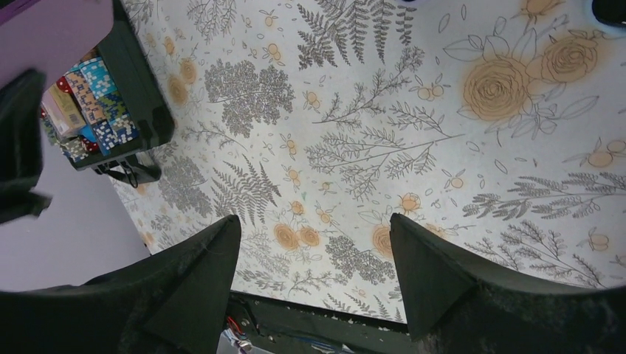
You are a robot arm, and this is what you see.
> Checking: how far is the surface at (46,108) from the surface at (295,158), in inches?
About 18 inches.
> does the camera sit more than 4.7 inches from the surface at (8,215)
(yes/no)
Yes.
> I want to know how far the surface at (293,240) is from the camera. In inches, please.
About 16 inches.
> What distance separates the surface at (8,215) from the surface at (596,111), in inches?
About 15 inches.
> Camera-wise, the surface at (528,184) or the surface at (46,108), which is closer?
The surface at (528,184).
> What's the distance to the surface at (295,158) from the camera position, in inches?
About 14 inches.
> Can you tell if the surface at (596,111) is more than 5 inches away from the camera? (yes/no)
Yes.
